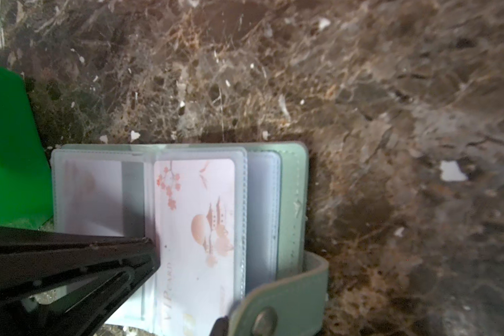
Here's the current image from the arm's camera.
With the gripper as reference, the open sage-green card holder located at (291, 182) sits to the right.
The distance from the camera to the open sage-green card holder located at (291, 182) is 9 cm.
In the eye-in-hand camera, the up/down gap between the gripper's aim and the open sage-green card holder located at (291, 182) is 5 cm up.
